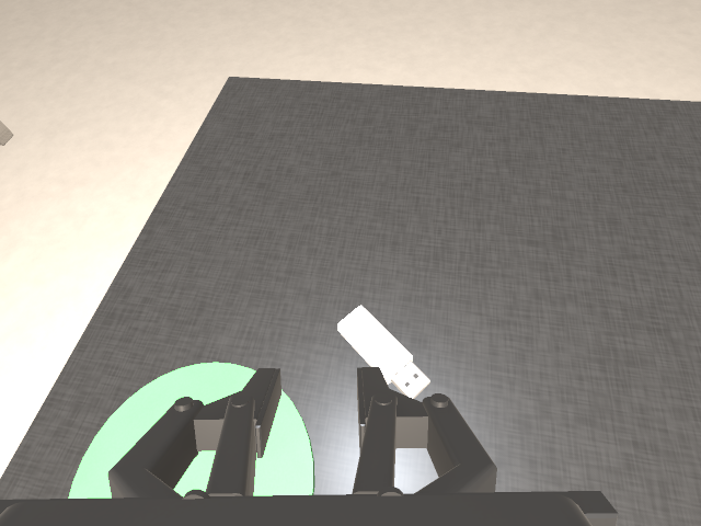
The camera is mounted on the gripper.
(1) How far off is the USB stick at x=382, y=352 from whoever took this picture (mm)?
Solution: About 169 mm
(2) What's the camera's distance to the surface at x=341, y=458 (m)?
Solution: About 0.158 m
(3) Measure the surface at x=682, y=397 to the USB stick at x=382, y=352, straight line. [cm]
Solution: About 12.7 cm
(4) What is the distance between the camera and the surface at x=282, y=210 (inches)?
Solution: About 9.0 in
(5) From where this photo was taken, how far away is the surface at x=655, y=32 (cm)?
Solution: About 183.5 cm
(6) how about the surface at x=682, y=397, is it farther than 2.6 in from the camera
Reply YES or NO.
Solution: YES
